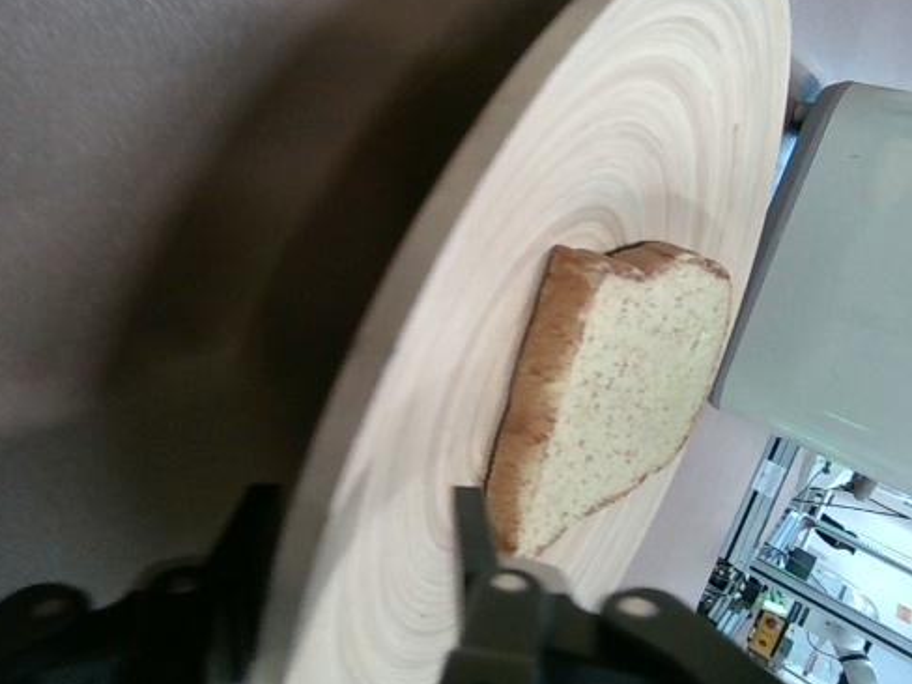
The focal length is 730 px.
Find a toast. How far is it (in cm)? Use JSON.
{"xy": [623, 385], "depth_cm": 25.5}
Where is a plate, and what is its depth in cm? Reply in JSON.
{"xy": [630, 142], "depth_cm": 22.2}
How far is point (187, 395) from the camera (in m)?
0.15
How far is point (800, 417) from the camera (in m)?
0.47
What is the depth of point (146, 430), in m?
0.15
